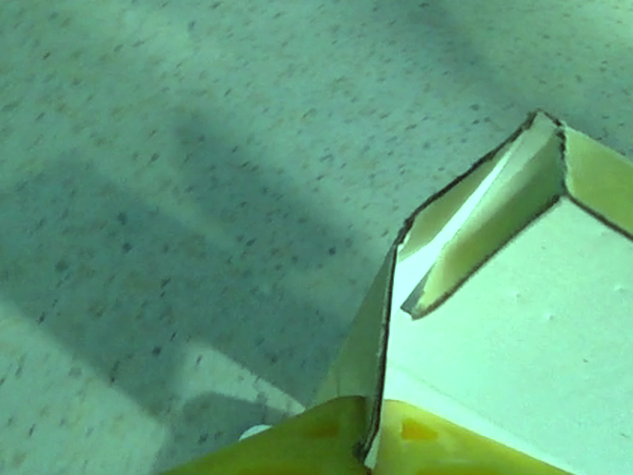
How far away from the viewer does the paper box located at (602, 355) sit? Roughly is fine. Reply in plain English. Its depth is about 0.08 m.
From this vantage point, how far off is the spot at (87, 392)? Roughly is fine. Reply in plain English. It's roughly 0.19 m from the lens.
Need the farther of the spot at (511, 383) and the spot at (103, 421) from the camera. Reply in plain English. The spot at (103, 421) is farther.
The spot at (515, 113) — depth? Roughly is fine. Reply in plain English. That's 0.28 m.
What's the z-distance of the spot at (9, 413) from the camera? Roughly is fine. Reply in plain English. 0.19 m or so.
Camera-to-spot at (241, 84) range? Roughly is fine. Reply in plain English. Depth: 0.26 m.
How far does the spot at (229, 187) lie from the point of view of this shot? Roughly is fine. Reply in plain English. I'd estimate 0.24 m.
